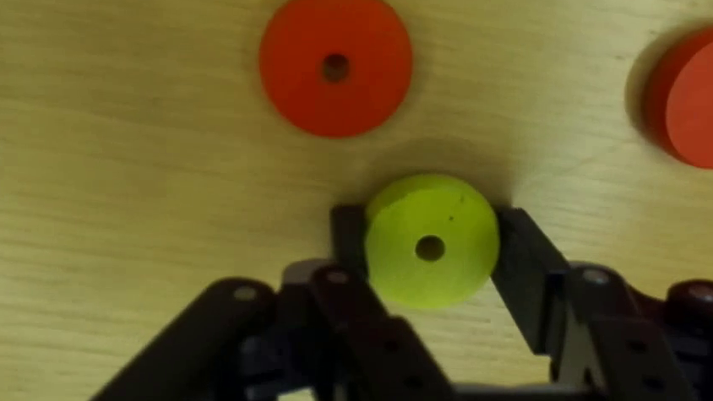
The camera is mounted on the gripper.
depth to the spot at (65,67): 5.8 in
the yellow disc seen at (434,282) depth estimate: 6.4 in
measured depth of the spot at (255,248): 6.8 in
the spot at (234,207) depth: 6.6 in
